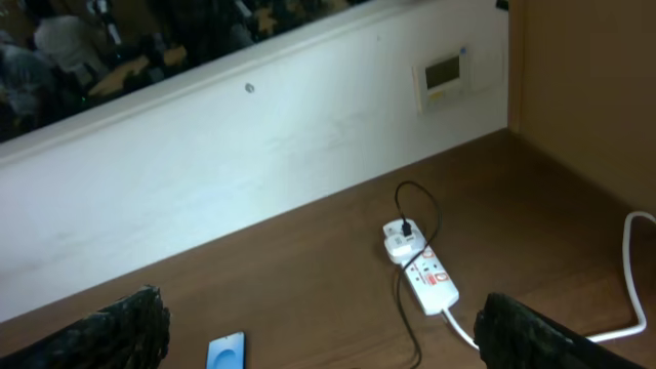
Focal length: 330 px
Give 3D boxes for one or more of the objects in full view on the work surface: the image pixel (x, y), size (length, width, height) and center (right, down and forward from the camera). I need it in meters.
white power strip: [436, 291]; [0.195, 0.077, 0.059]; [0.160, 0.138, 0.610] m

